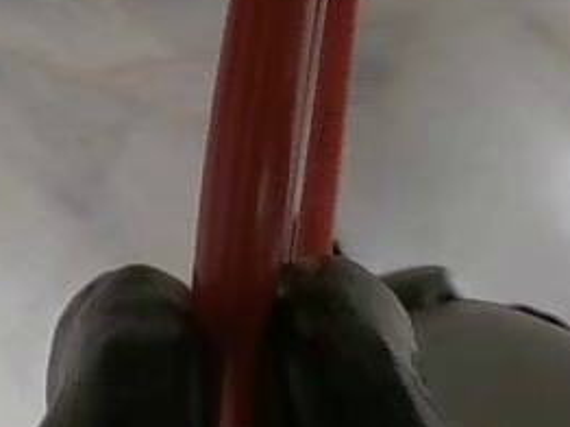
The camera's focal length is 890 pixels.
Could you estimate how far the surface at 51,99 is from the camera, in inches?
24.3 in
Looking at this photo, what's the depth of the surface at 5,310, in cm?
62.6 cm
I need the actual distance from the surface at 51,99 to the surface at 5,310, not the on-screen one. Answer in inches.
6.2 in
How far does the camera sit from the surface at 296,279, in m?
0.089 m
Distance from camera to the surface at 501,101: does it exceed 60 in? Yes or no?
No
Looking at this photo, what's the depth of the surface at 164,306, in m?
0.082 m
